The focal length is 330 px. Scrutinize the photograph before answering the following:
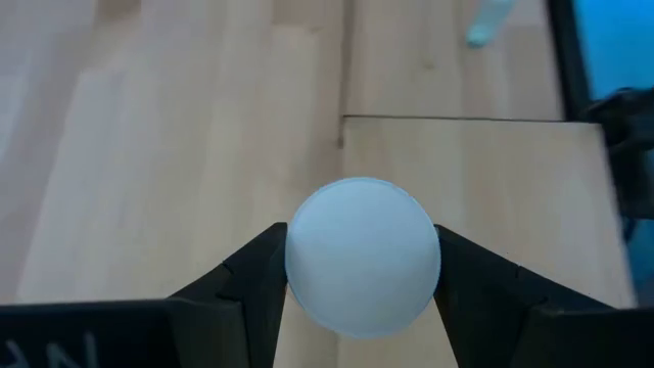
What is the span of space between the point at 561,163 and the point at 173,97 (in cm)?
34.1

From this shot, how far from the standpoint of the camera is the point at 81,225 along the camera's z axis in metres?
0.286

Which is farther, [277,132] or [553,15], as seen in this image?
[553,15]

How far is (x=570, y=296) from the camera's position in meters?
0.062

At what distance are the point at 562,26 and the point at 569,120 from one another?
103 mm

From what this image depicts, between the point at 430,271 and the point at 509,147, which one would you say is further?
the point at 509,147

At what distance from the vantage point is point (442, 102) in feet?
1.026

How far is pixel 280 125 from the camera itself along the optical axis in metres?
0.309

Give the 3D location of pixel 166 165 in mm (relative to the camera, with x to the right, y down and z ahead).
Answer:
(-149, -20, 300)

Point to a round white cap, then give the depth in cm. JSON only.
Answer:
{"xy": [363, 256], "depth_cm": 9.3}

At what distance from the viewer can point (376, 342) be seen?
0.216 metres

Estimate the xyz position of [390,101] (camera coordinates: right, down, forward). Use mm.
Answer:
(58, -81, 314)

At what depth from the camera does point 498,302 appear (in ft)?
0.221

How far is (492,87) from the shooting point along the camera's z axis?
0.316m

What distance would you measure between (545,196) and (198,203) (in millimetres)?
278

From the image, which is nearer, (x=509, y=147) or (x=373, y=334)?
(x=373, y=334)

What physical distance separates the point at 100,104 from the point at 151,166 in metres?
0.088

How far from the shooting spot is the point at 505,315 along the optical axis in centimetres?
6.5
